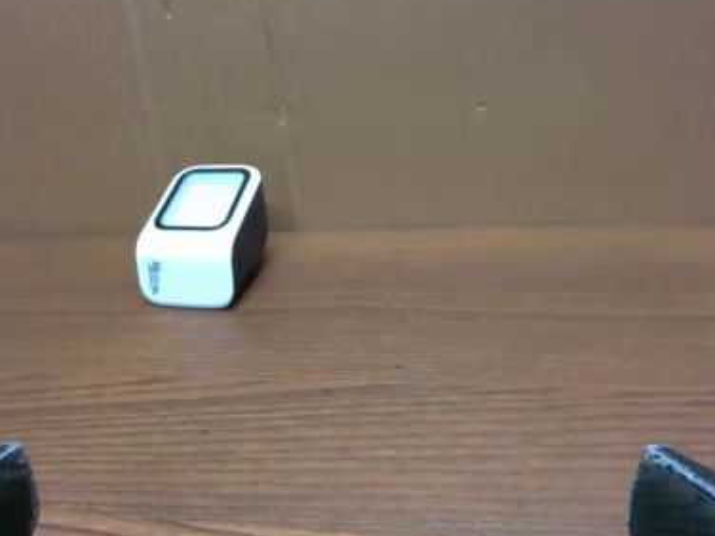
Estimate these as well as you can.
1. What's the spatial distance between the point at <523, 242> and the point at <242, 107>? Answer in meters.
roughly 0.307 meters
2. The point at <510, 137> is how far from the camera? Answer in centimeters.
roughly 58.7 centimeters
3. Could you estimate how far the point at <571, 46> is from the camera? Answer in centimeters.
roughly 54.2 centimeters
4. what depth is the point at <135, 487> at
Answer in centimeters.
roughly 34.8 centimeters
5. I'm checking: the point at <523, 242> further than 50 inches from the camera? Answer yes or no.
no
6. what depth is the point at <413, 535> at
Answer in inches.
roughly 12.2 inches
